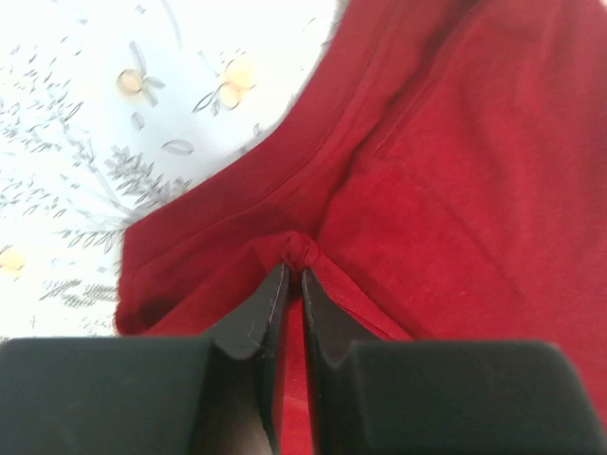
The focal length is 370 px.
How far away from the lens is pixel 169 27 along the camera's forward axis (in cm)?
13.5

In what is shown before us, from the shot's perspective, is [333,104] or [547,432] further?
[333,104]

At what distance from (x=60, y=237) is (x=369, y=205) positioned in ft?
0.45

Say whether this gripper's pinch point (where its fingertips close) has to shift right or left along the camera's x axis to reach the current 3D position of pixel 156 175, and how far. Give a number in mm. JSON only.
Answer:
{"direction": "left", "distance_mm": 58}

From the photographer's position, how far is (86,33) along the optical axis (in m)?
0.13

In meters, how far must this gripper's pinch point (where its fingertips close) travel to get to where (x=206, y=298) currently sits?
0.04

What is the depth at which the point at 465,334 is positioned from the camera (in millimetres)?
205

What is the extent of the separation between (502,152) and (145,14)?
0.15 m

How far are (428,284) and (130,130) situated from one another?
0.15m

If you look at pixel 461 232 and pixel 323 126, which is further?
pixel 461 232

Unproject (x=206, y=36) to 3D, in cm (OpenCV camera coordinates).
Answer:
(-3.4, -7.3, 13.8)

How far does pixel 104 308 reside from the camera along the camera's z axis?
0.590 feet

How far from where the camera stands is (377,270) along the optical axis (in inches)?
7.03

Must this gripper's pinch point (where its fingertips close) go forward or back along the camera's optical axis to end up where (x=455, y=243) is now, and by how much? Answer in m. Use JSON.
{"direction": "forward", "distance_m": 0.032}

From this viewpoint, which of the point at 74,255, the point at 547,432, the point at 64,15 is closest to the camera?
the point at 547,432

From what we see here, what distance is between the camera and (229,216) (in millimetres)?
160

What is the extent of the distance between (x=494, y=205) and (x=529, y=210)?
0.78 inches

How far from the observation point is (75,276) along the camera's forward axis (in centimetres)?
17.1

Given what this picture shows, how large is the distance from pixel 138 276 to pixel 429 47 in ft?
0.50

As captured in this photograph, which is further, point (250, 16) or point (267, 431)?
point (250, 16)

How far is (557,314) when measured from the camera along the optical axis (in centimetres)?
20.6

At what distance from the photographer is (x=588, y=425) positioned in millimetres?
30

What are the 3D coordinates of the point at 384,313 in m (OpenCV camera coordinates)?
(0.044, 0.041, 0.187)

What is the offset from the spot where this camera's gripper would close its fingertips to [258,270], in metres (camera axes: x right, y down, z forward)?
(-0.015, -0.001, 0.010)

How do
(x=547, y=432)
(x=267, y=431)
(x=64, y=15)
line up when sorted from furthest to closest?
(x=64, y=15) → (x=267, y=431) → (x=547, y=432)

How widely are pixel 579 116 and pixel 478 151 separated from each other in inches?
1.88

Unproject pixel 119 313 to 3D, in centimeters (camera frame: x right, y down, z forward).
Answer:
(-8.0, 3.8, 16.9)
